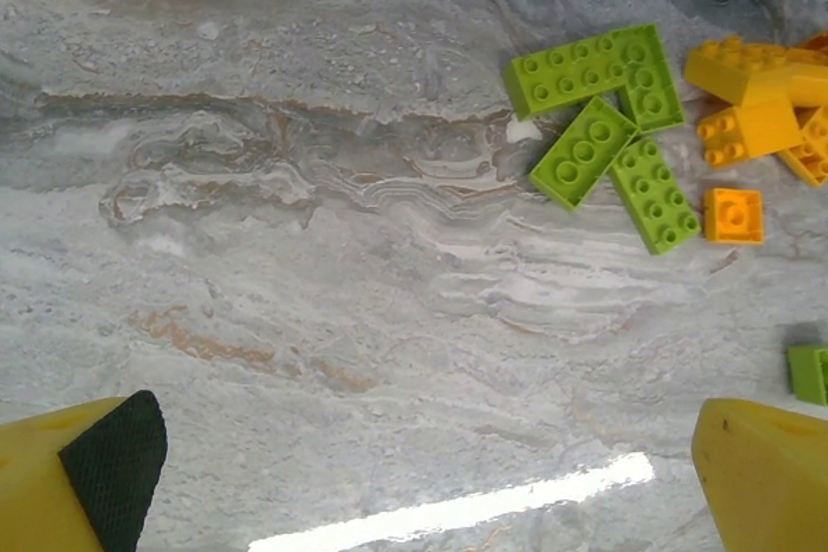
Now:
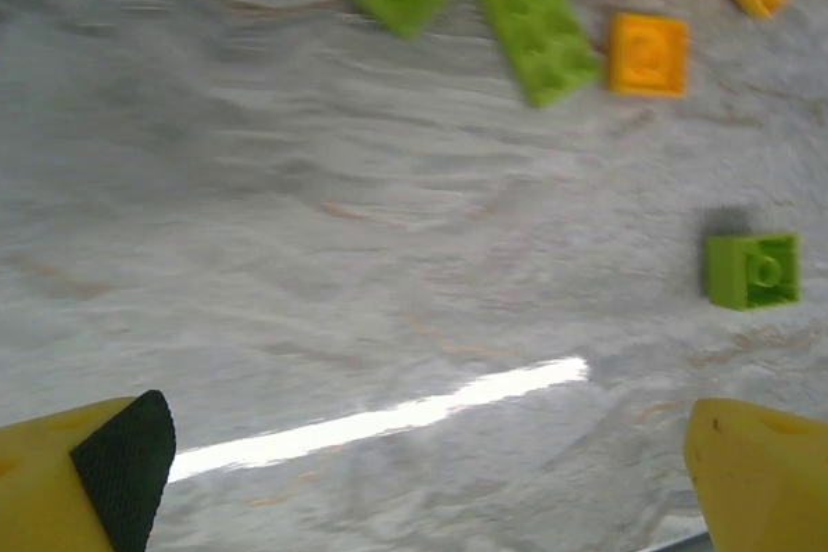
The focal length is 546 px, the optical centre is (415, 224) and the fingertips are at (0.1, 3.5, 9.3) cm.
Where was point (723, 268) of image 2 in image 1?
[804, 371]
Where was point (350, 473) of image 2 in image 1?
[533, 529]
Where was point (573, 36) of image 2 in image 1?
[680, 204]
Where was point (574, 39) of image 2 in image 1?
[681, 205]
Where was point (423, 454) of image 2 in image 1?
[586, 515]
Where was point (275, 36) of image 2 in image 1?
[481, 210]
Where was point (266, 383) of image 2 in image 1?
[475, 456]
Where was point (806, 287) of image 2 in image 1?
out of view
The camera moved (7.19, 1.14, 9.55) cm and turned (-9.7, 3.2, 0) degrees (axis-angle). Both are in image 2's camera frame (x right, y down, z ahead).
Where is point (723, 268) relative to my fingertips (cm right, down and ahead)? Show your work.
Match in image 1: (804, 371)
Lens distortion: small, but the parallax is too slight for a reliable depth
Depth by eye ≈ 23.9 cm
Right of the camera = (x - centre x) * depth / focal length = (723 - 415) * 23.9 / 546 = 13.5 cm
Down from the camera = (y - centre y) * depth / focal length = (268 - 224) * 23.9 / 546 = 1.9 cm
Offset = (right, down, depth) - fingertips = (13.5, 1.9, 23.9) - (0.1, 3.5, 9.3) = (13.4, -1.6, 14.6) cm
Between the fingers? no
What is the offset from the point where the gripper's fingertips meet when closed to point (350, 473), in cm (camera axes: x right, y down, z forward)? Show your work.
Match in image 1: (533, 529)
Lens distortion: small
Without the rotation = (533, 529) rotated by (9.7, -3.2, 0) degrees = (494, 415)
Parallax in x = 494 - 350 = 144 px
Pixels from centre = 494 - 415 = 79 px
Depth = (focal length * move right - pixels from centre * move ahead) / parallax = (546 * 7.19 - 79 * 9.55) / 144 = (3925.74 - 754.45) / 144 = 3171.29 / 144 = 22.0 cm
Right of the camera = (x - centre x) * depth / focal length = (350 - 415) * 22.0 / 546 = -2.6 cm
Down from the camera = (y - centre y) * depth / focal length = (473 - 224) * 22.0 / 546 = 10.0 cm
Offset = (right, down, depth) - fingertips = (-2.6, 10.0, 22.0) - (0.1, 3.5, 9.3) = (-2.7, 6.5, 12.7) cm
Between the fingers? no
